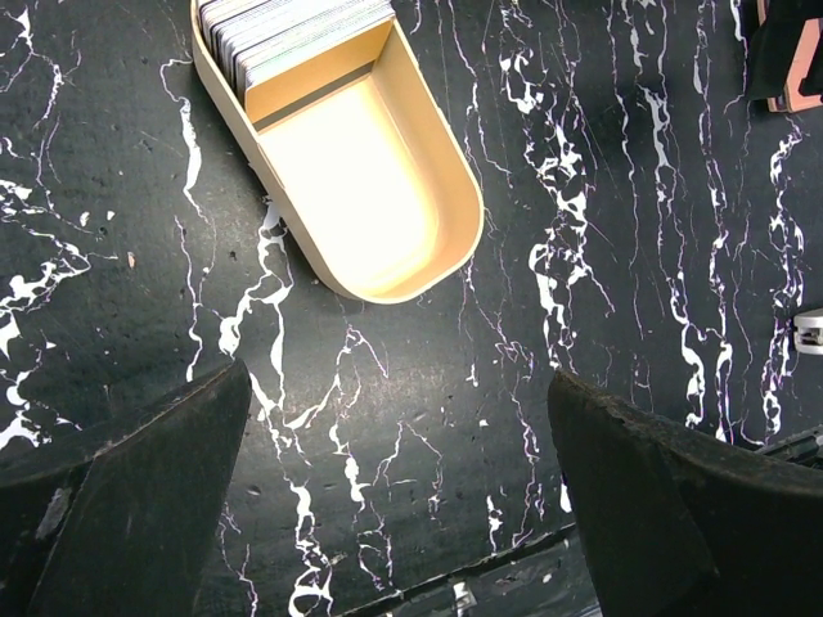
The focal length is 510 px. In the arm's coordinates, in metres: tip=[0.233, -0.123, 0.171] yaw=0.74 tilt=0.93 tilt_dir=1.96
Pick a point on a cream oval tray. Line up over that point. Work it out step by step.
Cream oval tray: pixel (347, 140)
Going straight down, the gripper lands at: (286, 339)
Offset right in the image ≈ 0.035 m
Offset up in the image ≈ 0.117 m
Image right, in the arm's axes = (cos(yaw), sin(yaw)) = (cos(0.74), sin(0.74)) = (0.738, 0.674)
Image up, in the arm's axes = (-sin(yaw), cos(yaw)) = (-0.674, 0.738)
Move = offset right · image right + offset up · image up = 0.035 · (0.738, 0.674) + 0.117 · (-0.674, 0.738) = (-0.053, 0.110) m
Goal = tip + move = (0.233, -0.123) + (-0.053, 0.110) = (0.180, -0.013) m
Length of the move = √((-0.053)² + 0.110²) = 0.122 m
Lined up before moving (within 0.02 m)? 0.122 ≥ 0.02, so no
